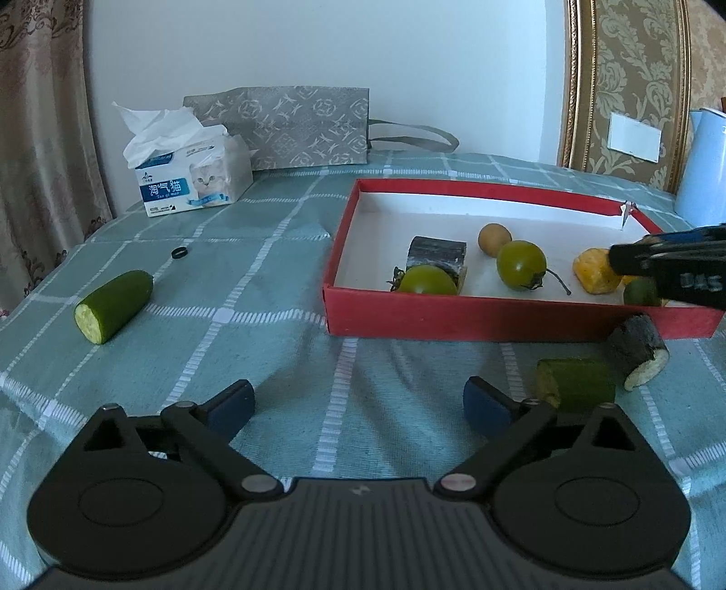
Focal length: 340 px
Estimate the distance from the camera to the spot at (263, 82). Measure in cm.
About 66.6 cm.

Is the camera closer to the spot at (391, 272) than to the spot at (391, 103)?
Yes

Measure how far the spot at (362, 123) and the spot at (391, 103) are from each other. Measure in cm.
Estimated: 31.0 cm.

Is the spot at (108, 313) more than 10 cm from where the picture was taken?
Yes

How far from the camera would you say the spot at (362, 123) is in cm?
45.0 cm from the camera.

